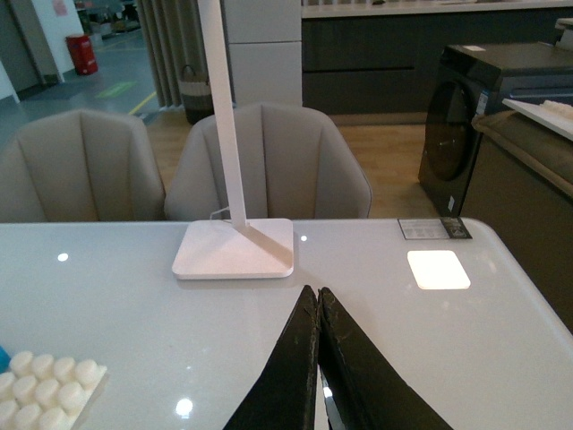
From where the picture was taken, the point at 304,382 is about 6.6 centimeters away.
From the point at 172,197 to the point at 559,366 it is 78.3 centimeters.
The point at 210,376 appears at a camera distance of 48.7 centimeters.
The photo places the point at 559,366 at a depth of 49.6 centimeters.
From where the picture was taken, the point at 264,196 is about 94.0 centimeters away.
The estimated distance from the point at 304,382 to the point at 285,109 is 87.5 centimeters.
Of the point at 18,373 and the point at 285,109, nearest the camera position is the point at 18,373.
